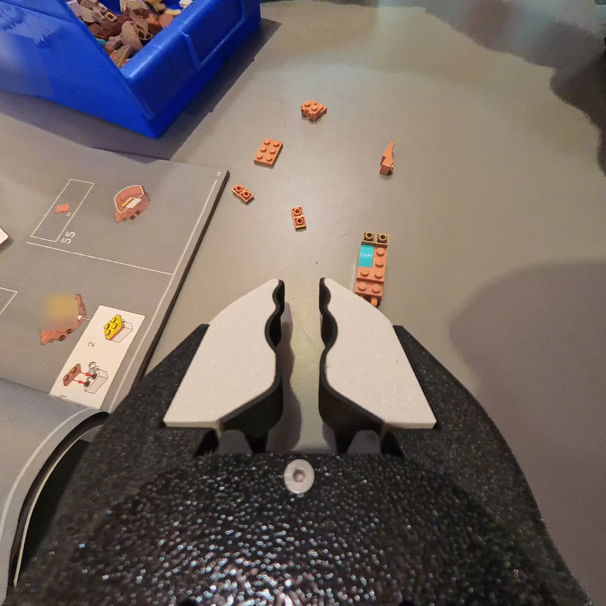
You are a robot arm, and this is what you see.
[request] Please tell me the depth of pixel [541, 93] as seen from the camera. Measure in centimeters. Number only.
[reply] 21.6
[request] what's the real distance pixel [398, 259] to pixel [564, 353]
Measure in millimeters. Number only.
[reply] 106
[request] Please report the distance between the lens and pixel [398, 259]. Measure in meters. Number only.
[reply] 0.170
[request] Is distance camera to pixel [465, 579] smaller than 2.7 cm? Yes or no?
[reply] no
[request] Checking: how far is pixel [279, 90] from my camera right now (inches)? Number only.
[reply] 9.1
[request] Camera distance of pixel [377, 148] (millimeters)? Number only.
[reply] 204
